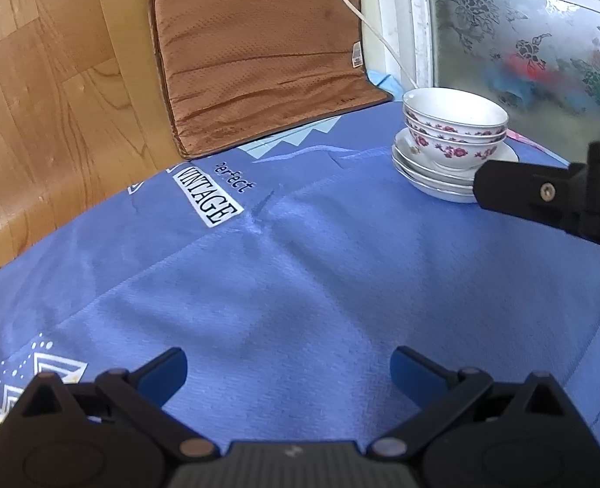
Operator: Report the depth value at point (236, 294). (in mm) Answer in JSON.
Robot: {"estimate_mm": 207}
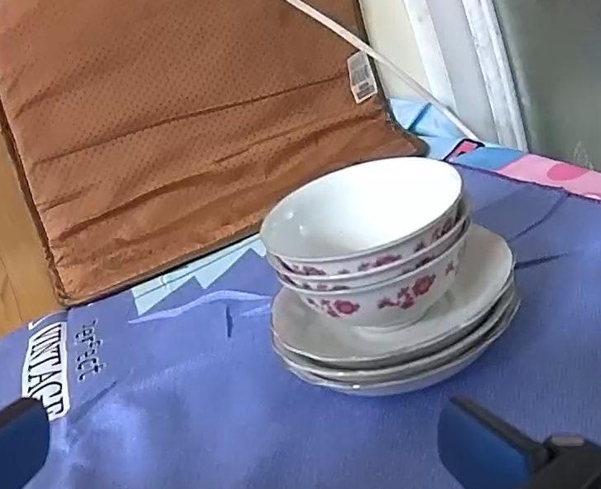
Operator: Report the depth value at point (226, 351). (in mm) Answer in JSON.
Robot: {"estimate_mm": 334}
